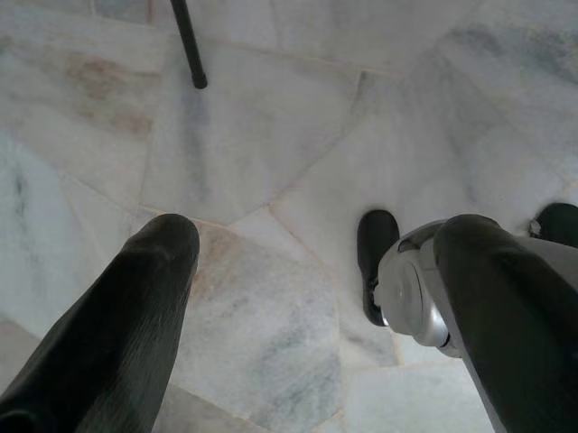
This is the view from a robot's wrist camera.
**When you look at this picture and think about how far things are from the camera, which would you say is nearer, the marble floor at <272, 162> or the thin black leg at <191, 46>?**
the thin black leg

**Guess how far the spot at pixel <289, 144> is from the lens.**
60.7 centimeters or so.

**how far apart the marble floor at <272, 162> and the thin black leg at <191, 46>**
Roughly 21.3 centimeters in a straight line.

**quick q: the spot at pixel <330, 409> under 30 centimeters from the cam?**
No.

